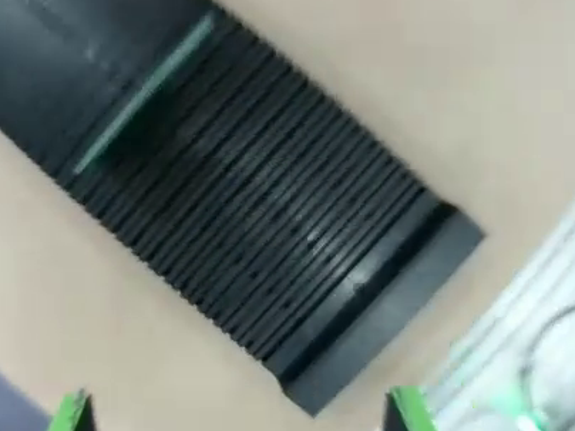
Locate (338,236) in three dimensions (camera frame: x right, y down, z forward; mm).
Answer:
(36, 15, 362)

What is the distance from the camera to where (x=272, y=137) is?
0.359m

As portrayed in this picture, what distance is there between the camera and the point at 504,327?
55.3 cm

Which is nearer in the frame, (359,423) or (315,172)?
(315,172)

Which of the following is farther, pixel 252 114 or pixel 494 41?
pixel 494 41

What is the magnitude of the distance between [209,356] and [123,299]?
0.078 meters

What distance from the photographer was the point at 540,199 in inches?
15.55

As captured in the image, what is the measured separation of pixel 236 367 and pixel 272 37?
0.252 meters

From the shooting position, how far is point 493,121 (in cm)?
39.0

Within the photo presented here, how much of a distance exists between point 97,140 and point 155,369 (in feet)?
0.581

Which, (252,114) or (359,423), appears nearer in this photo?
(252,114)

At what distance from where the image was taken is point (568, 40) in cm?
39.2

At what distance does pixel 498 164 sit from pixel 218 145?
221 mm

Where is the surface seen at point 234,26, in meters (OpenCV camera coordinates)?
(-0.036, -0.137, 0.355)

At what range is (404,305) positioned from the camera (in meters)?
0.346

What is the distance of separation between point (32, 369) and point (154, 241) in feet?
0.518

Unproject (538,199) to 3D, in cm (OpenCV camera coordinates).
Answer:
(20.9, -1.6, 39.5)

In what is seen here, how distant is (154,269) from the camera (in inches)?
14.11

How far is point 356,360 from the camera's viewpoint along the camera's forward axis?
1.140 ft

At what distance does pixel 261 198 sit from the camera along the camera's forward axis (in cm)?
36.1

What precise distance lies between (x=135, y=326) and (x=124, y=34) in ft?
0.713
